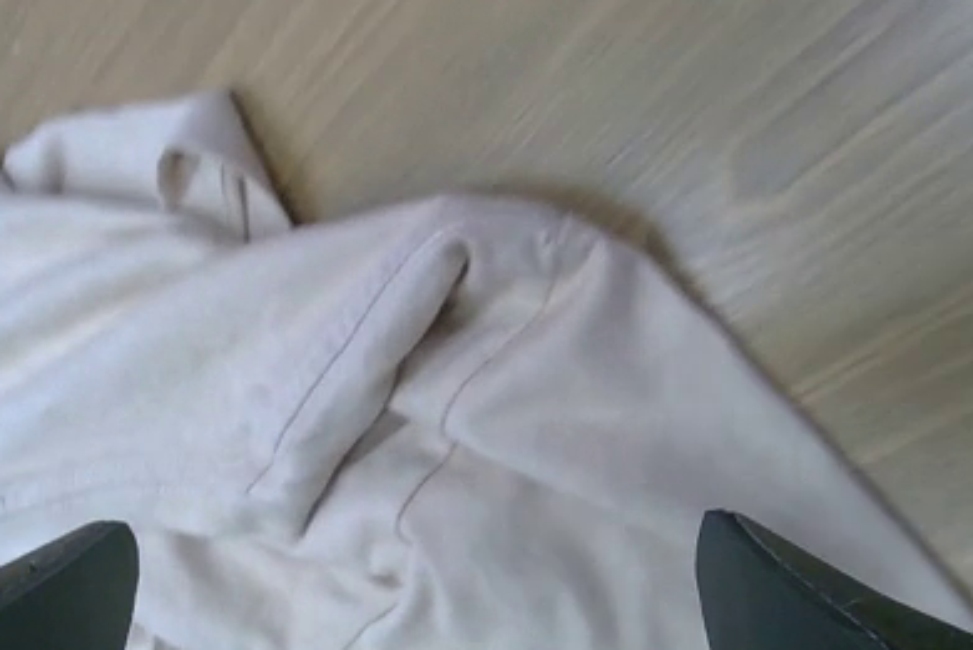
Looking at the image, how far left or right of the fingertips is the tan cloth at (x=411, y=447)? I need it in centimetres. left: 0.4 cm
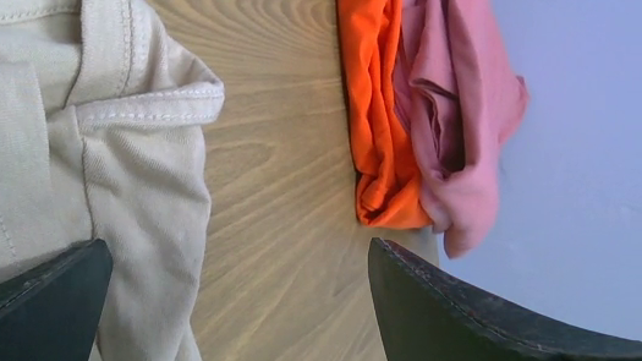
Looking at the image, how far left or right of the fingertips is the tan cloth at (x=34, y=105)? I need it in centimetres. left: 5.6 cm
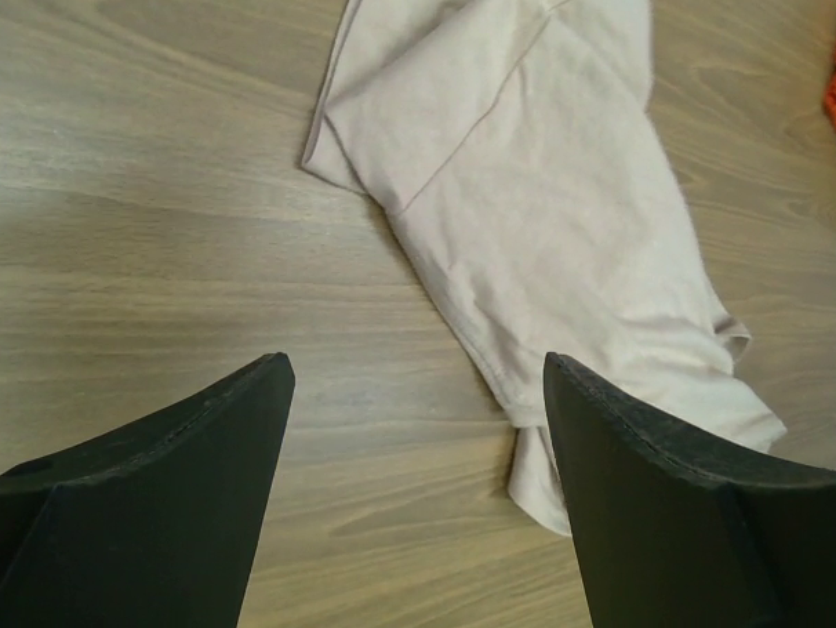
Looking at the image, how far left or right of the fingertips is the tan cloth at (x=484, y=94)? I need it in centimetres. right: 2.9 cm
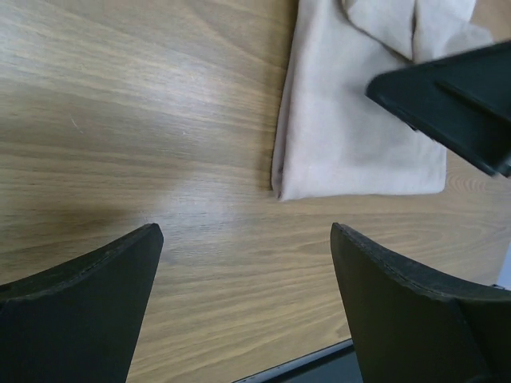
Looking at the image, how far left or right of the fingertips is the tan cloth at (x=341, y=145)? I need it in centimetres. right: 6.6 cm
